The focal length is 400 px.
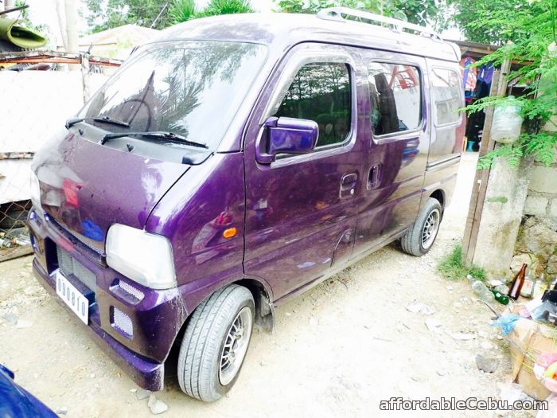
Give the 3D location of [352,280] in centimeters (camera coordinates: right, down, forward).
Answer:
(73, 70, 385)

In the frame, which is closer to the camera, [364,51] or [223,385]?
[223,385]

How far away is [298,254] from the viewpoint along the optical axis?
8.60 ft

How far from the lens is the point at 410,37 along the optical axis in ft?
12.2

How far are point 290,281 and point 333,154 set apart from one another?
891 millimetres

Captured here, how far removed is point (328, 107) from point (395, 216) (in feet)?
4.84

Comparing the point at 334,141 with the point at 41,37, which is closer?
the point at 334,141

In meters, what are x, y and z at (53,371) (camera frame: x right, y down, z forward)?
(-1.43, 1.03, 2.51)

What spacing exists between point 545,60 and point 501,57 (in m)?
0.47

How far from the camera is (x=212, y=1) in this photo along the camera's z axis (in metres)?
7.50

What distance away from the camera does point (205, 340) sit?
2.09 m

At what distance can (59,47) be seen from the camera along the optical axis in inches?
316

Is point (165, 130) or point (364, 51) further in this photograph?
point (364, 51)

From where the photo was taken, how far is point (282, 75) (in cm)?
227

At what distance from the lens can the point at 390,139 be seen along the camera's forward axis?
317 centimetres

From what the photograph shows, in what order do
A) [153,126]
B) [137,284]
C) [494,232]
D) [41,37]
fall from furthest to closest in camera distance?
1. [41,37]
2. [494,232]
3. [153,126]
4. [137,284]

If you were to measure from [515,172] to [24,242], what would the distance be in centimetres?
476

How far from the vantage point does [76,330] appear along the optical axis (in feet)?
9.37

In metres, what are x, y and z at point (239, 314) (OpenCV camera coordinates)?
(-0.23, 0.62, 2.32)

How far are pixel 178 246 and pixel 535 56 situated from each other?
301 cm

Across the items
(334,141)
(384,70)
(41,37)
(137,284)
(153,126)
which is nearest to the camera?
(137,284)

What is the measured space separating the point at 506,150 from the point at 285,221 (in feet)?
6.76

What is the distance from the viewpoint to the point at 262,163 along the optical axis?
2.16m
